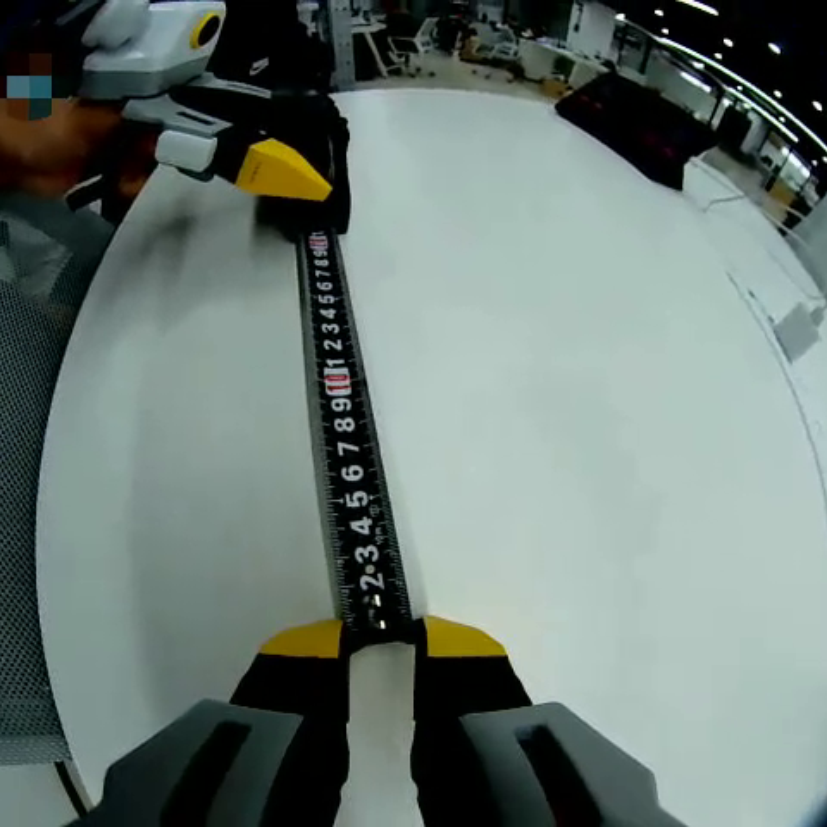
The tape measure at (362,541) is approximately 0.023 meters in width.
